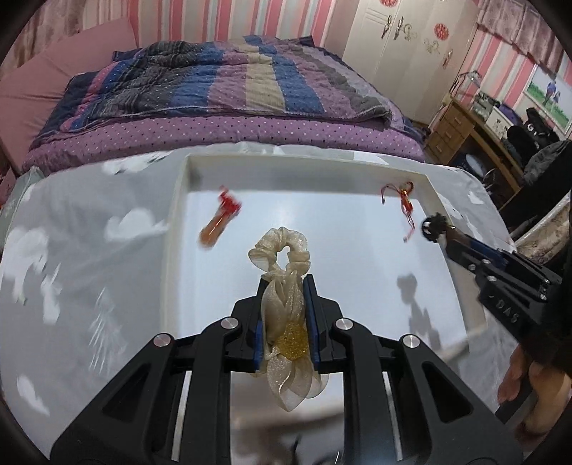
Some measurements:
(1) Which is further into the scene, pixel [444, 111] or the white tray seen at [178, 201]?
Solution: Pixel [444, 111]
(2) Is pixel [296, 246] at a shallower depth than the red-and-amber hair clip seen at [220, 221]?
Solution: Yes
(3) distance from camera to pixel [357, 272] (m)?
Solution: About 0.210 m
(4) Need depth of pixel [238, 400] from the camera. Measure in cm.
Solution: About 12.9 cm
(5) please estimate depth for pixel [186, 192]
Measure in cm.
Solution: About 21.6 cm
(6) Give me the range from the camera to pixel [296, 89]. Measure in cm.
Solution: About 88.4 cm
